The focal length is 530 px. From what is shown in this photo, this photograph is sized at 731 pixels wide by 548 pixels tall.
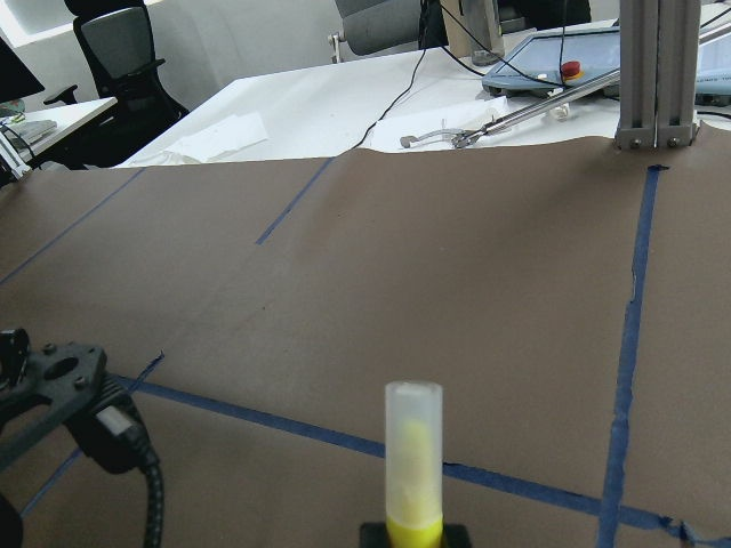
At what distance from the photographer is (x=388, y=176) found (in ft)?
2.13

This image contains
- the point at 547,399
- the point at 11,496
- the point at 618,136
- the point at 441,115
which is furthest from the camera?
the point at 441,115

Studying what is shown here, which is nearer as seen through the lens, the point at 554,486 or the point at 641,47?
the point at 554,486

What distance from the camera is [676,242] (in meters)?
0.42

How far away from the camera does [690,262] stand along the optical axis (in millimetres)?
402

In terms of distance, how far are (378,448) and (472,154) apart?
392mm

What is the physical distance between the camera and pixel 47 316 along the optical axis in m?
0.64

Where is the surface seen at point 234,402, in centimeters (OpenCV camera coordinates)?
(-10.8, 10.7, 43.3)

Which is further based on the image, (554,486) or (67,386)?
(554,486)

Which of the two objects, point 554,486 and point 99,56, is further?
point 99,56

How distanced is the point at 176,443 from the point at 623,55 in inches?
19.99

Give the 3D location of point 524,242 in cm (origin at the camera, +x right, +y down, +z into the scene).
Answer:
(14.3, -2.7, 47.8)

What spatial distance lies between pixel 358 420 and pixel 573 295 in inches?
7.59

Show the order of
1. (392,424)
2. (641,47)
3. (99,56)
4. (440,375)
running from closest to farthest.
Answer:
(392,424) < (440,375) < (641,47) < (99,56)

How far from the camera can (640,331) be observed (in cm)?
36.8

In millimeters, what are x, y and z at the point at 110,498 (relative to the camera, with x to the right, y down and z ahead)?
(-193, 170, 395)

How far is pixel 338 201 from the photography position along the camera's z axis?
63.8cm

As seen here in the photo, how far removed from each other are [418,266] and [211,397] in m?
0.22

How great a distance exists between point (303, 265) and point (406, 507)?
44.4cm

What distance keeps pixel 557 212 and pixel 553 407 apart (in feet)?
0.71

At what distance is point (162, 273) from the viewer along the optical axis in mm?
635

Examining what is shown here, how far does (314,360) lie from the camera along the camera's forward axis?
1.453 ft

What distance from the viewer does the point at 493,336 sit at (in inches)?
15.96
